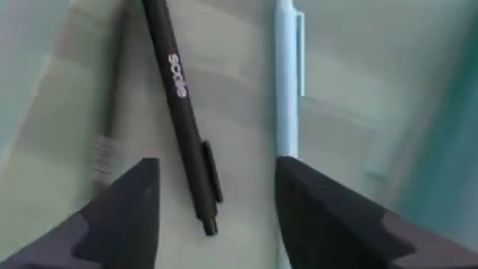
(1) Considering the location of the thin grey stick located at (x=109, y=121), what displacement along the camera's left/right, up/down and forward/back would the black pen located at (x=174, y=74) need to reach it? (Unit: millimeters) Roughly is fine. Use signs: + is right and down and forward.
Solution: [-30, 21, 8]
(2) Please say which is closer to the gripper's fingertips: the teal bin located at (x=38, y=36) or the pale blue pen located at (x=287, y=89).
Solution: pale blue pen
